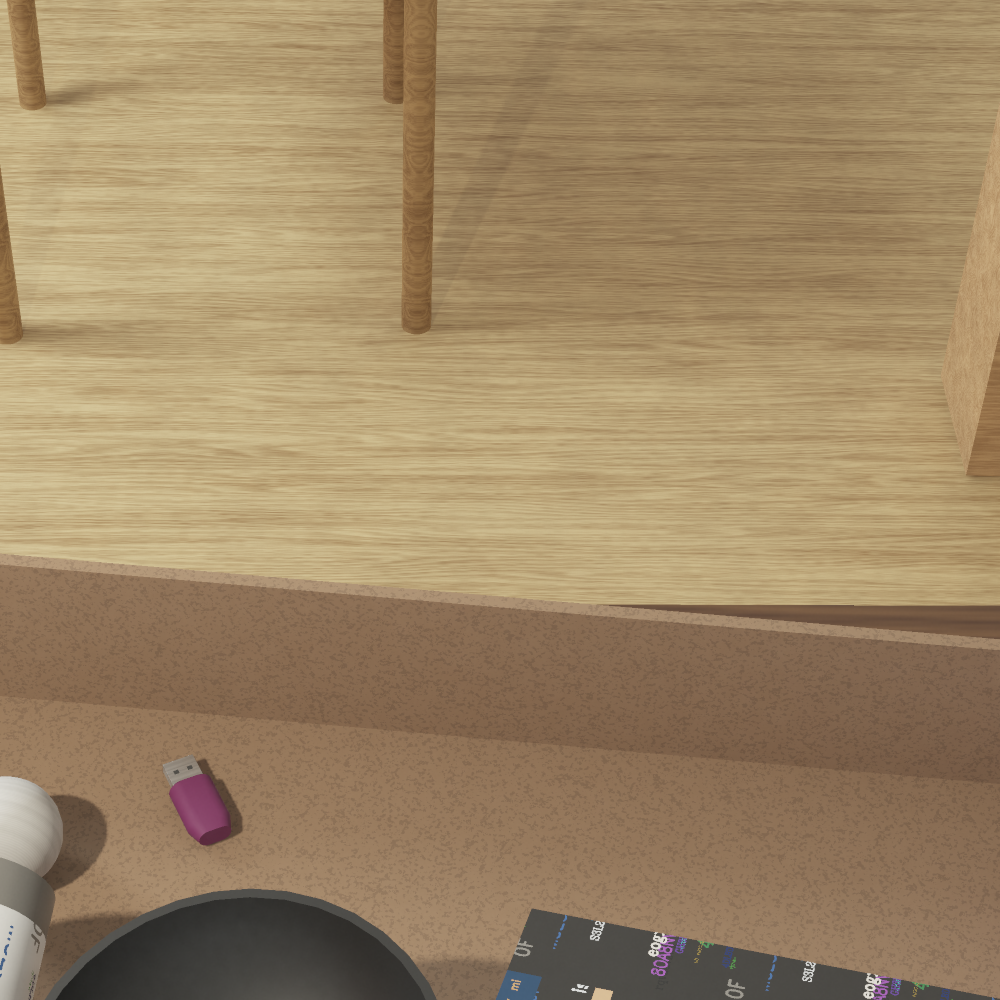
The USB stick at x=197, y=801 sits 33.4 inches from the camera.
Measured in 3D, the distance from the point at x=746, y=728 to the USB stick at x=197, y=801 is 8.0 inches.
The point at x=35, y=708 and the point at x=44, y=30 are 70.9 inches apart.
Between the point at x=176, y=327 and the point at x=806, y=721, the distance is 56.0 inches.
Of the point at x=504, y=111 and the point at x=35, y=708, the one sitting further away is the point at x=504, y=111.
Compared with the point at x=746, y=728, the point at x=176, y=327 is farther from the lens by 52.5 inches.
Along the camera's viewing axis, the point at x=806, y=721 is 34.1 inches out.
